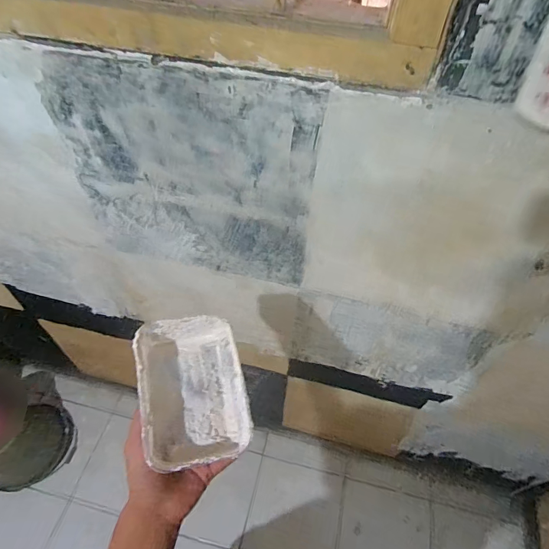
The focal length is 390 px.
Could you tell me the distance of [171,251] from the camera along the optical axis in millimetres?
762

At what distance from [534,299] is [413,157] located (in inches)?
13.18

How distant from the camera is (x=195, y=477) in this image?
0.44 m

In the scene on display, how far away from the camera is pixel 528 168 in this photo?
0.45 metres

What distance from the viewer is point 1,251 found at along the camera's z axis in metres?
0.94

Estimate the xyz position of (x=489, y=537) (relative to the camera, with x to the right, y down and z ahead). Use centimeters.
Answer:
(69.8, 85.3, 126.0)

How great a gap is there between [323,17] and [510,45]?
183 millimetres

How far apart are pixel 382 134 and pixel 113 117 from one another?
0.37 metres

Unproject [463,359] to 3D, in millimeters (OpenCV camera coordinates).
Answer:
(387, 174, 797)

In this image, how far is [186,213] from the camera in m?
0.67

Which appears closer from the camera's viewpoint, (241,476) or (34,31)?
(34,31)

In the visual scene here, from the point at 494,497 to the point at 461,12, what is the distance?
1.44 meters

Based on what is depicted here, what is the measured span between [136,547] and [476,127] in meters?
0.58

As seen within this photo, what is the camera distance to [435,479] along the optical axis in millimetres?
1314

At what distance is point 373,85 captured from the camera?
43.3cm

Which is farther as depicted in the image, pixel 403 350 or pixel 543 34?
pixel 403 350

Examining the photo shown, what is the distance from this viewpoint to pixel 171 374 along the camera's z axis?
1.674 ft

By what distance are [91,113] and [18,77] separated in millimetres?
102

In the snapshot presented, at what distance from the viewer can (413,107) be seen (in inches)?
17.19

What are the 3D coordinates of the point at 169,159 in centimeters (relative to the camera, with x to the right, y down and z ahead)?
(-15.7, -17.2, 58.4)

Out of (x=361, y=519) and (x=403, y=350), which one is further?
(x=361, y=519)

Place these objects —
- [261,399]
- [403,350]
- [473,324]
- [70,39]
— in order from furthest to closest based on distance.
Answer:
[261,399] → [403,350] → [473,324] → [70,39]

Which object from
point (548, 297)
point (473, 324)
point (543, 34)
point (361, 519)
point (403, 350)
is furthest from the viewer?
point (361, 519)
